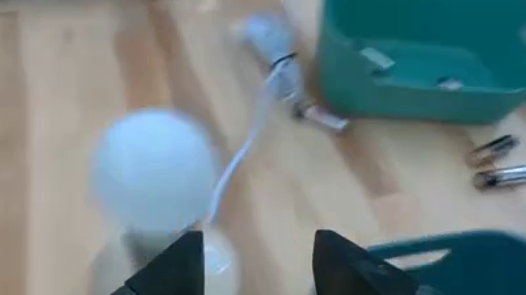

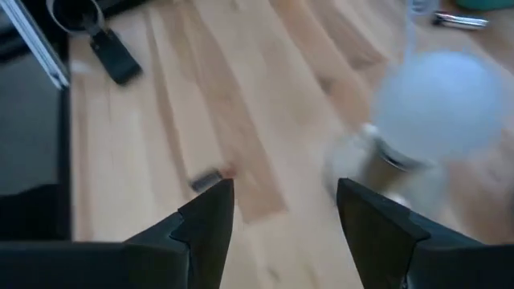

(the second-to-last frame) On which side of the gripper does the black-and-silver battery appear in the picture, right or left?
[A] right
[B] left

[A] right

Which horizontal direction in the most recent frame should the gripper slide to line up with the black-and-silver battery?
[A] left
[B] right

[B] right

